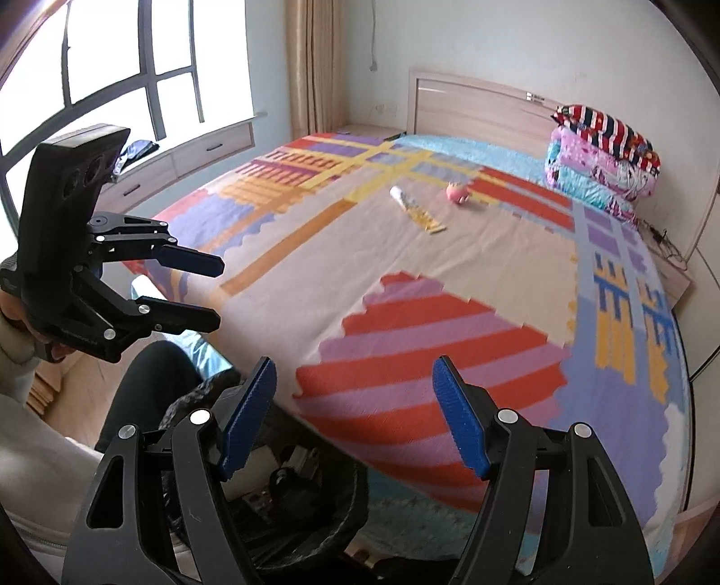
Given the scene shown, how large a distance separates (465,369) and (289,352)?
0.428ft

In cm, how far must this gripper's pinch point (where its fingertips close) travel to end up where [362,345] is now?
7.4

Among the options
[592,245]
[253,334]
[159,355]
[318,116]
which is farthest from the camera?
[318,116]

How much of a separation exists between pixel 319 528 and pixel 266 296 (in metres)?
0.269

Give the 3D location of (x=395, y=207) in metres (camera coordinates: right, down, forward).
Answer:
(0.047, -0.112, 0.339)

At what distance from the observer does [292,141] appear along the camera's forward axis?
5.703 ft

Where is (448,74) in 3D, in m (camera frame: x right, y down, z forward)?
(0.617, -1.513, 1.382)

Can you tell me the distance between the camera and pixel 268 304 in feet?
0.765

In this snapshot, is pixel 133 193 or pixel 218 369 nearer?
pixel 218 369

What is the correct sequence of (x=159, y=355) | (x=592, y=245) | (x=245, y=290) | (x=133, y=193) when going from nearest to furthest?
(x=245, y=290) < (x=592, y=245) < (x=159, y=355) < (x=133, y=193)

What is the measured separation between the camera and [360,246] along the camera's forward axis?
285mm

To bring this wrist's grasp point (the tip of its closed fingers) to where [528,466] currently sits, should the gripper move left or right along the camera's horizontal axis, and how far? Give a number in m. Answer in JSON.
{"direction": "right", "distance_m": 0.044}

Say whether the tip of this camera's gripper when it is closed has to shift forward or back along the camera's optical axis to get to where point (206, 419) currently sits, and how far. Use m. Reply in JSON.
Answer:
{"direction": "back", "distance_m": 0.060}

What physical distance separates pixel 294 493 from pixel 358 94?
249.3 centimetres

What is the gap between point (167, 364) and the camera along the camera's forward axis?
40.6 cm

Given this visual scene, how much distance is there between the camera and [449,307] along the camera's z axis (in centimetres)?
22.5

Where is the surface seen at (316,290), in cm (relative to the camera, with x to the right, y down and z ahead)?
(-3.7, -0.4, 24.3)

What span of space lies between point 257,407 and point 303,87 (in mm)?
1995

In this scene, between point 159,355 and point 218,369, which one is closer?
point 159,355

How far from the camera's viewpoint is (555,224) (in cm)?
31.8

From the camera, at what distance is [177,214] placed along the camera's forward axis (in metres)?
0.369

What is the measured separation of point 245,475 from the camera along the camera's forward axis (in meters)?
0.298

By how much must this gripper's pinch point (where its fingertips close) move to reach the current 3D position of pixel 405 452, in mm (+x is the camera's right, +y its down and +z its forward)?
(29, 64, 26)

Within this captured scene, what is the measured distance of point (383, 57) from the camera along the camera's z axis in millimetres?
1531

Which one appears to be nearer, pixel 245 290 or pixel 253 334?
pixel 253 334

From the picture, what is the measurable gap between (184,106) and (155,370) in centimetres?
220.8

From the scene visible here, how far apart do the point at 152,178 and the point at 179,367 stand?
1.252m
